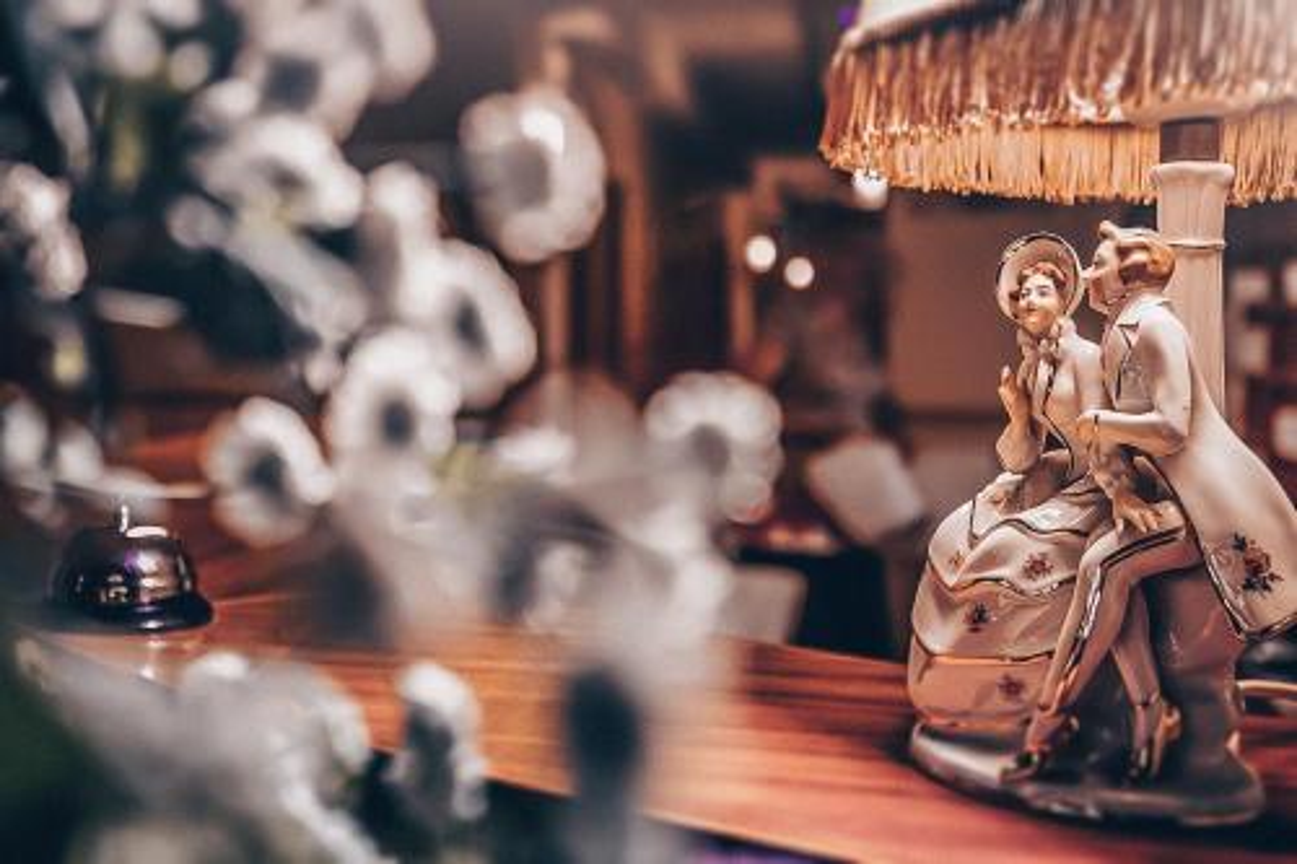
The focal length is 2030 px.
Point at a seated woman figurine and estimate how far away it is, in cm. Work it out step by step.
Pixel: (1023, 525)
Edge pixels: (987, 732), (1064, 245)
Size in pixels = sqrt((1064 - 987)^2 + (732 - 245)^2) = 493 px
True size ≈ 19.7 cm
Depth = focal length * true size / size in pixels = 2030 * 19.7 / 493 = 81.1 cm
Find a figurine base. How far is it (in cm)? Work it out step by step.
Pixel: (1090, 787)
Edge pixels: (914, 758), (1259, 810)
Size in pixels = sqrt((1259 - 914)^2 + (810 - 758)^2) = 349 px
True size ≈ 13.4 cm
Depth = focal length * true size / size in pixels = 2030 * 13.4 / 349 = 77.9 cm
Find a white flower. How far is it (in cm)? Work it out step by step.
Pixel: (535, 172)
Edge pixels: (512, 94), (559, 250)
Size in pixels = sqrt((559 - 512)^2 + (250 - 94)^2) = 163 px
True size ≈ 4.7 cm
Depth = focal length * true size / size in pixels = 2030 * 4.7 / 163 = 58.5 cm
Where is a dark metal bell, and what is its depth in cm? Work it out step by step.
Pixel: (130, 577)
Edge pixels: (60, 561), (208, 603)
Size in pixels = sqrt((208 - 60)^2 + (603 - 561)^2) = 154 px
True size ≈ 7.5 cm
Depth = focal length * true size / size in pixels = 2030 * 7.5 / 154 = 98.9 cm
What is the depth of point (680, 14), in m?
1.021
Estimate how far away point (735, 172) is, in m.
1.029
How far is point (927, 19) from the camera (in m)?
0.732
